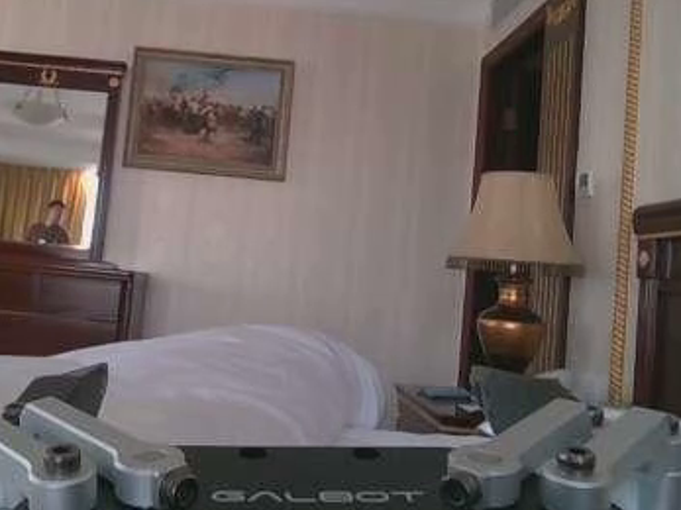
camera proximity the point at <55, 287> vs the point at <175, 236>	The point at <55, 287>.
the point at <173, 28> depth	3.73 meters.
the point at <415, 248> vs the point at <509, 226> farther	The point at <415, 248>.
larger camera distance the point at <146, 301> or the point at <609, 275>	The point at <146, 301>.
